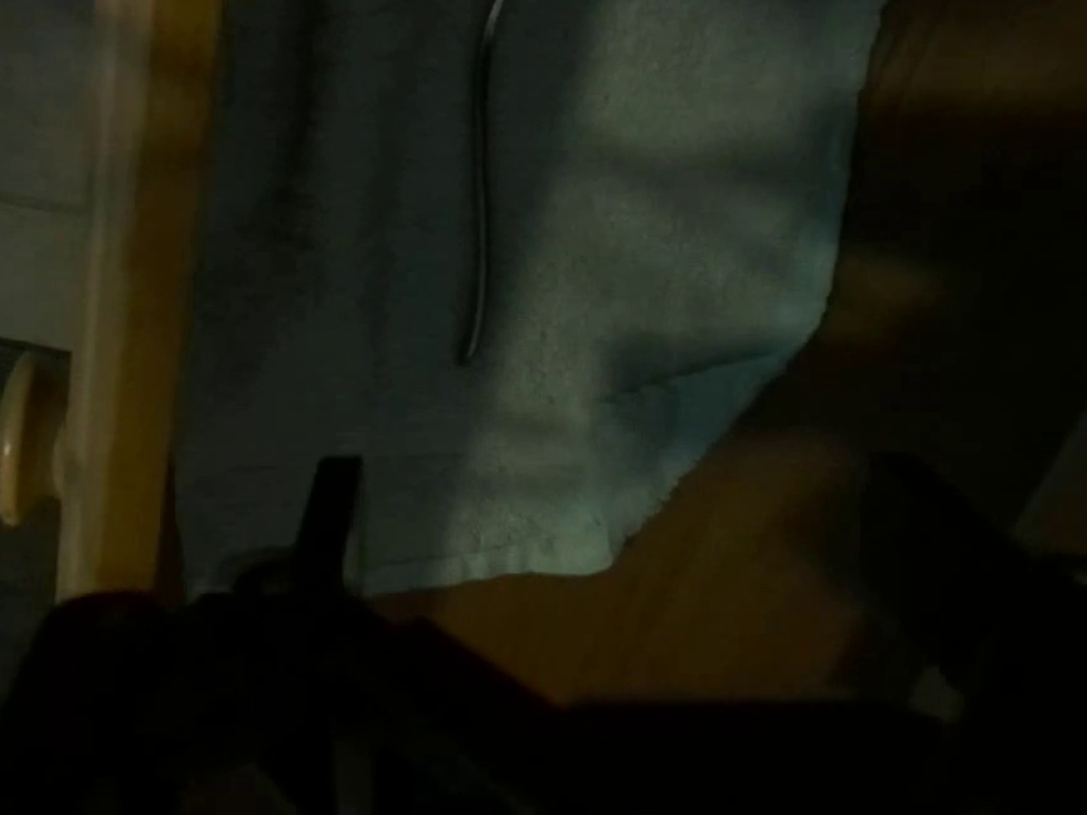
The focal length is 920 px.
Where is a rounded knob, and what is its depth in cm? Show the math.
Location: (25, 470)
Opposite edges: (23, 519), (34, 354)
Size in pixels = √((34 - 23)² + (519 - 354)²) = 165 px
Actual size ≈ 4.1 cm
Distance from the camera = focal length · actual size / size in pixels = 920 · 4.1 / 165 = 22.9 cm
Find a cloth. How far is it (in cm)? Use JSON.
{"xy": [685, 38], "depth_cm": 28.4}
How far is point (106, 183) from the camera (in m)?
0.15
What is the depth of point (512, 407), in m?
0.34
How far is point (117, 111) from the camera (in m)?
0.14
